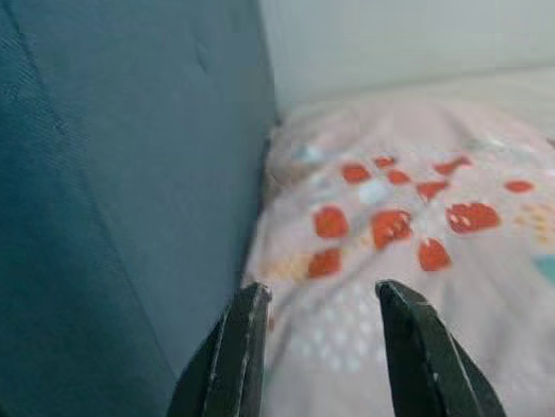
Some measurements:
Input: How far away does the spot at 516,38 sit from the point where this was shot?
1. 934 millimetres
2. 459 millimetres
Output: 1
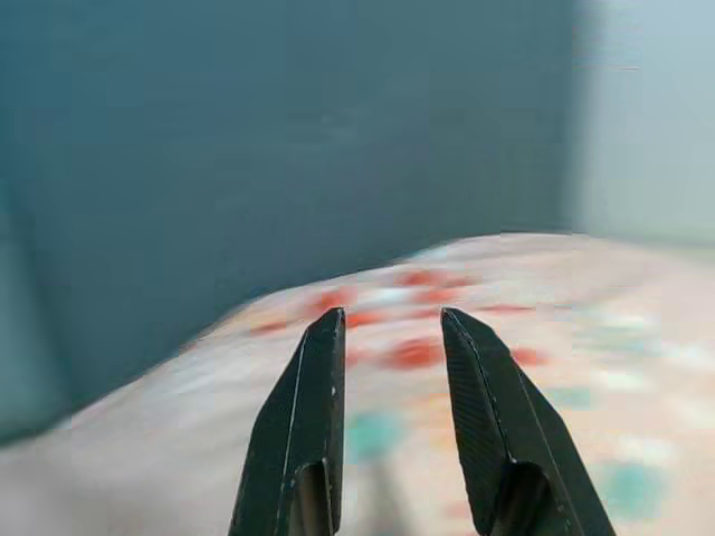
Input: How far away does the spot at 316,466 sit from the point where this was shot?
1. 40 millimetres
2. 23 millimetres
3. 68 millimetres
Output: 3
